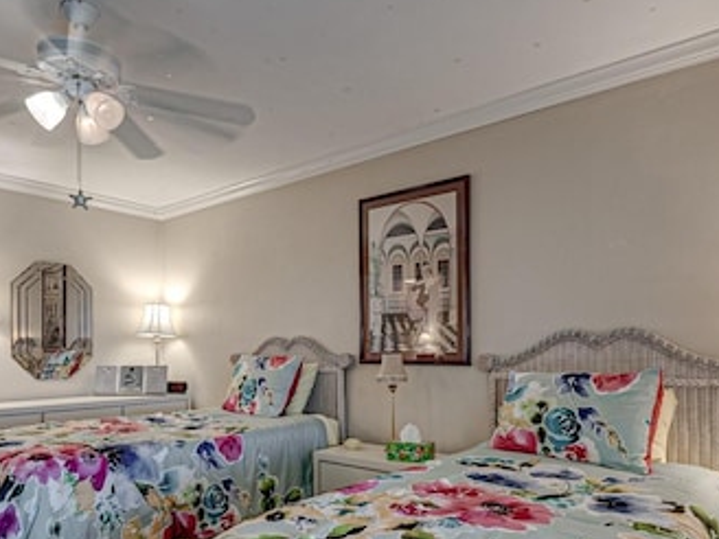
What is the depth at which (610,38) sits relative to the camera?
2.91 metres

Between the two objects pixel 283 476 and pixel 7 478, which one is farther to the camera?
pixel 283 476

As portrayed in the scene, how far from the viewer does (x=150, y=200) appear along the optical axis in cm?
536

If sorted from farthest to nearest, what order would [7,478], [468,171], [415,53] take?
[468,171] → [415,53] → [7,478]

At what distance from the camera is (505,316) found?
343cm

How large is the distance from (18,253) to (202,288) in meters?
1.48

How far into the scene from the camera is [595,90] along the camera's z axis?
3.27 meters

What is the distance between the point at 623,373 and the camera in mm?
2725

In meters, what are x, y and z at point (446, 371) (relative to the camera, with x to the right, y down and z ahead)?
(0.53, 0.65, 3.63)

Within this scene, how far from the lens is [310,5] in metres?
2.60

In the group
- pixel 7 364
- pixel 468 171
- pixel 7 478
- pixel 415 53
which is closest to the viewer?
pixel 7 478

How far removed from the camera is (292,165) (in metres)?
4.53

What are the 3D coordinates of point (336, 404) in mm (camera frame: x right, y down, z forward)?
(-171, 976, 4080)

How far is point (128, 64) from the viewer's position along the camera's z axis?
2.98 meters

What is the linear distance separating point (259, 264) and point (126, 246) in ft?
4.82

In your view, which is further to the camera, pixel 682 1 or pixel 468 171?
pixel 468 171

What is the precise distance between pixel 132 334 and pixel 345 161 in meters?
2.61

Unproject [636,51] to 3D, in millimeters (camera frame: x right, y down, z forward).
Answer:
(1275, -971, 3032)

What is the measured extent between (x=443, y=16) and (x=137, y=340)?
3991 mm

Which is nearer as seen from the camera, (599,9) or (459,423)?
(599,9)

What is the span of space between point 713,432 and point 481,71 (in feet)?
6.71

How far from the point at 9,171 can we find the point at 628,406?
14.8 ft

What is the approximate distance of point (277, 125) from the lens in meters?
3.81
